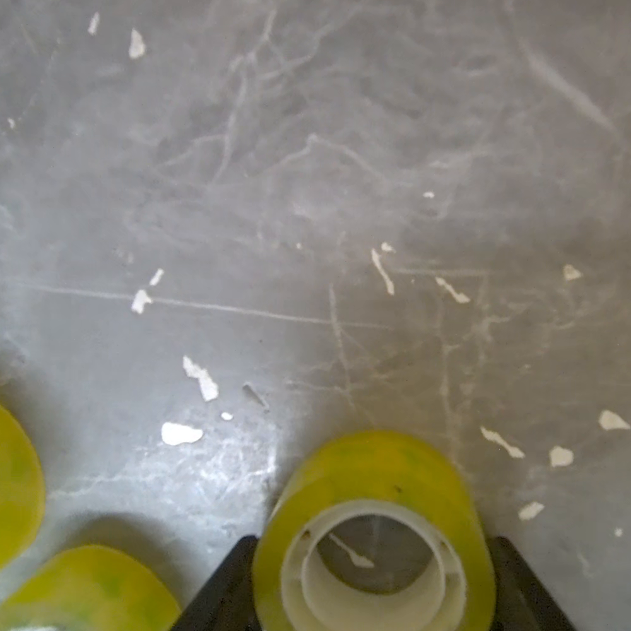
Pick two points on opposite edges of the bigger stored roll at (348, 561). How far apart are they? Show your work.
Physical size ~ 4.6 cm
Edge pixels: (254, 561), (490, 561)
Size in pixels = 490 - 254 = 236 px
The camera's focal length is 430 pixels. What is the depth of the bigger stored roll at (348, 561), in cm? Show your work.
Depth = focal length * physical size / size in pixels = 430 * 4.6 / 236 = 8.4 cm
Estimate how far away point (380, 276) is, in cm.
9.1
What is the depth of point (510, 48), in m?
0.082
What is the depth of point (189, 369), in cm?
9.7
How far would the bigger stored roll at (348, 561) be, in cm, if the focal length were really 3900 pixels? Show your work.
Depth = focal length * physical size / size in pixels = 3900 * 4.6 / 236 = 76.0 cm
